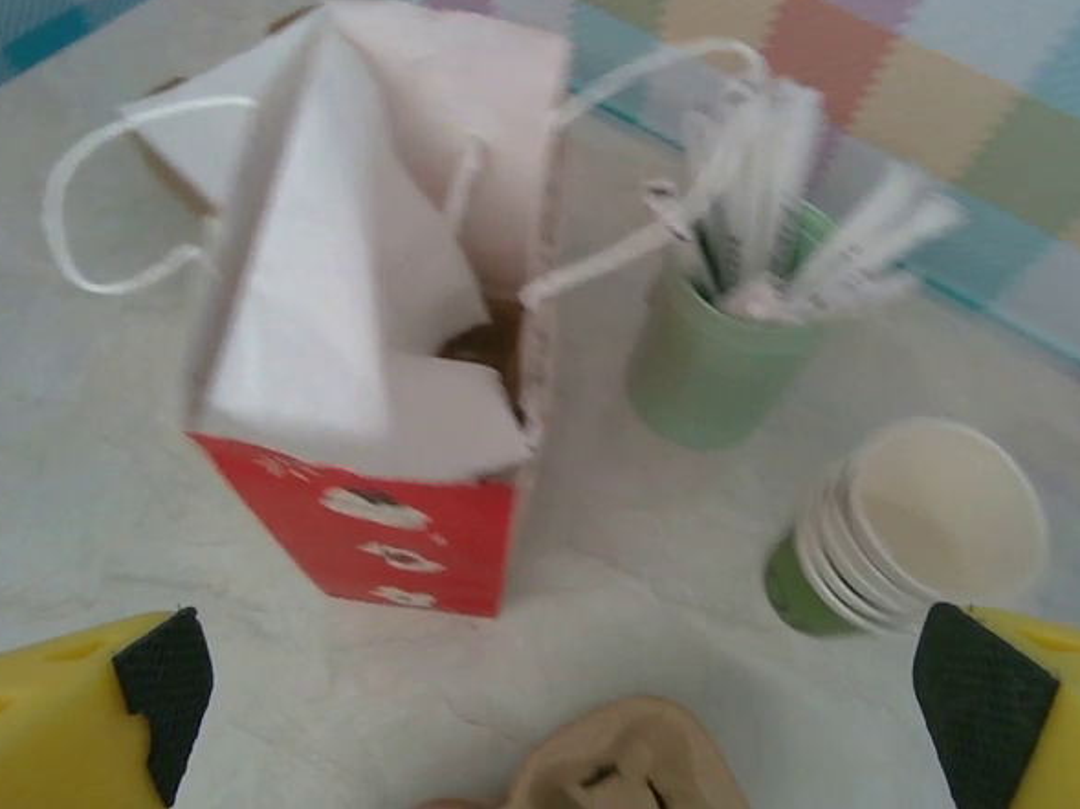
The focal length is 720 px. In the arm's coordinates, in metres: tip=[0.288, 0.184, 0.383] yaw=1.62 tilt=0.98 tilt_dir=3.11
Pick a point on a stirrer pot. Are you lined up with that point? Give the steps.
Stirrer pot: pixel (714, 364)
Going straight down, the gripper lands at: (492, 756)
Error right in the picture: about 0.123 m
Error up in the picture: about 0.205 m
Picture right, in the arm's axes = (cos(yaw), sin(yaw)) = (cos(1.62), sin(1.62)) = (-0.049, 0.999)
Picture up, in the arm's axes = (-sin(yaw), cos(yaw)) = (-0.999, -0.049)
Move = error right * picture right + error up * picture up = 0.123 * (-0.049, 0.999) + 0.205 * (-0.999, -0.049) = (-0.211, 0.113) m
Target = tip + move = (0.288, 0.184) + (-0.211, 0.113) = (0.077, 0.297) m
Distance to move = sqrt((-0.211)^2 + 0.113^2) = 0.239 m
Lined up (within 0.02 m)? 0.239 >= 0.02, so no
